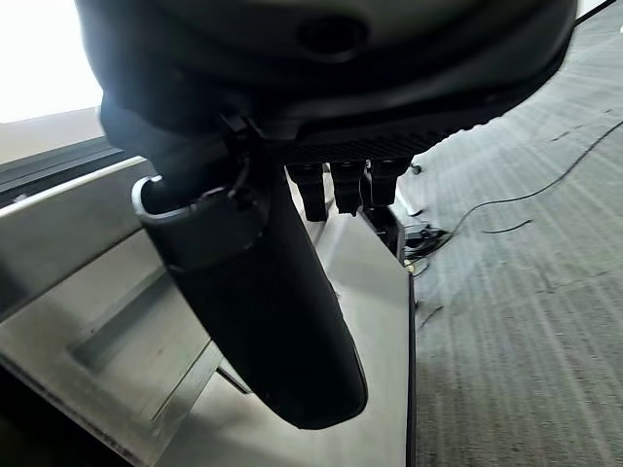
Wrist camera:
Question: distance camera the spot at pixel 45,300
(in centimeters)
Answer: Roughly 9.3cm.

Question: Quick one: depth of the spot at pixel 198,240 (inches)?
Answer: Roughly 2.4in.

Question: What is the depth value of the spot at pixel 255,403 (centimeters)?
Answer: Roughly 18.0cm.

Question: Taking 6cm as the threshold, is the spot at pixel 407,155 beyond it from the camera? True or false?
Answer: True.

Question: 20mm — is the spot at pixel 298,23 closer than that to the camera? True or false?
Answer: False.

